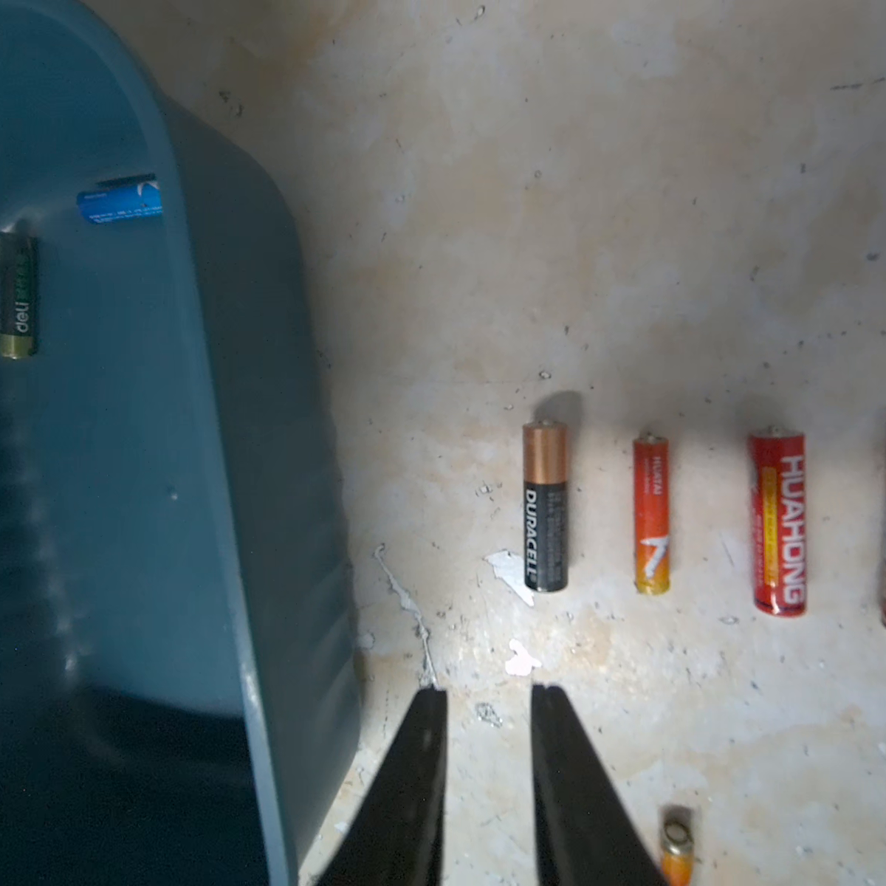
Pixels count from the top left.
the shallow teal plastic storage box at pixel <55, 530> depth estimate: 8.1 inches
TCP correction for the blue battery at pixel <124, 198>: 4.8 inches to the left; 3.1 inches up
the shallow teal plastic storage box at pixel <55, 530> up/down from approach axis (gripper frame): 1.4 inches down
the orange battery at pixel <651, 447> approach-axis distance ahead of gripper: 2.5 inches
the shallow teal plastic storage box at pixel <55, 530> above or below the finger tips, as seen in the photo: above
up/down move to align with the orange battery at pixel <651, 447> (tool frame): 0.8 inches up
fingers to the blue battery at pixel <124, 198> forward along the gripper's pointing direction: 4.8 inches
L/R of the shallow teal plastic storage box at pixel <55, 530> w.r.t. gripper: left
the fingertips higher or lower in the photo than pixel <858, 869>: higher
